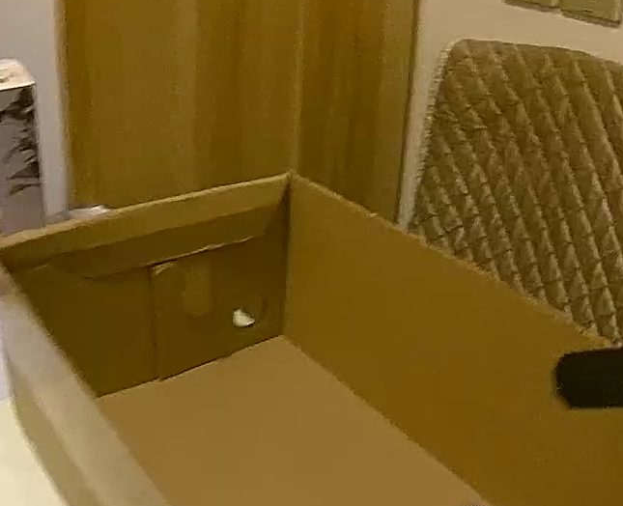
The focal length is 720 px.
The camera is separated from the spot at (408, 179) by 105.6 centimetres.
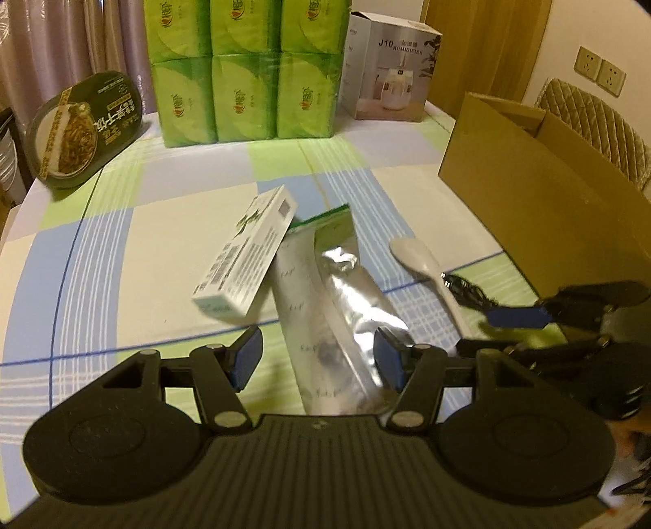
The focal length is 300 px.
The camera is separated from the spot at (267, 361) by 20.7 centimetres.
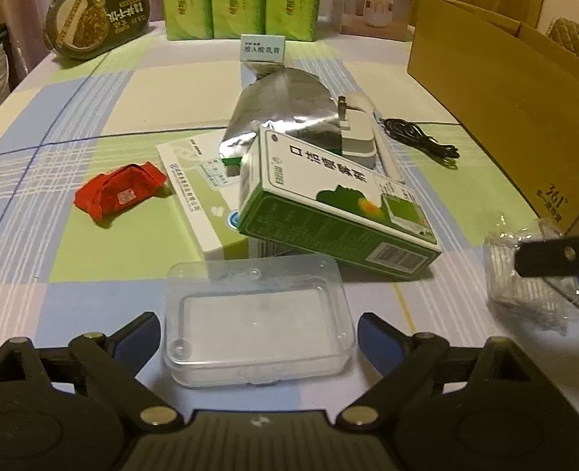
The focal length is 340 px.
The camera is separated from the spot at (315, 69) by 41.7 centimetres.
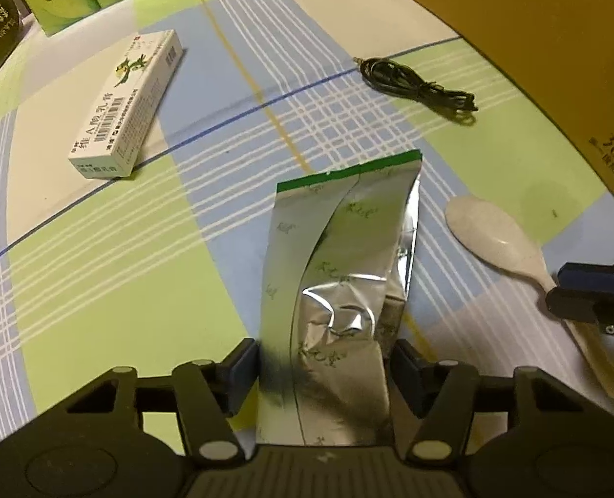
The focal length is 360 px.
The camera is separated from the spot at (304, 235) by 13.6 centimetres.
